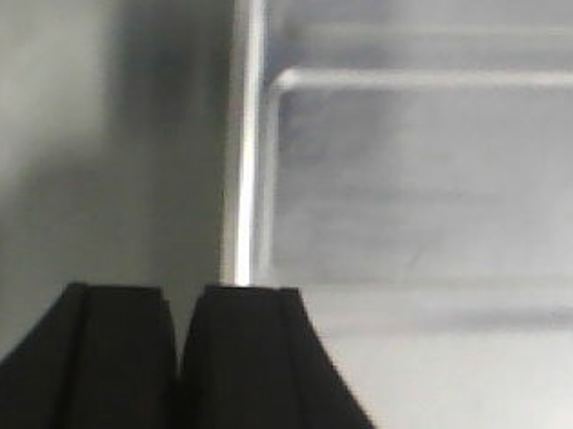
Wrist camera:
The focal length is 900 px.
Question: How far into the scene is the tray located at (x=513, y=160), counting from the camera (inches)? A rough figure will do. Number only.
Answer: 6

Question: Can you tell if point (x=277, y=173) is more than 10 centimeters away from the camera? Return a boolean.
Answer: True

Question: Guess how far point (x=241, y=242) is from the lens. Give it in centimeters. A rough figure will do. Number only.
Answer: 15

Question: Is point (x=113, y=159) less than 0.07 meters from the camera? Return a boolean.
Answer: False

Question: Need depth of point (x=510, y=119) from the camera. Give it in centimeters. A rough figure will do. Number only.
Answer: 16

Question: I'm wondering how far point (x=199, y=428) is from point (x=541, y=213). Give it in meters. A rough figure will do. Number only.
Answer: 0.10

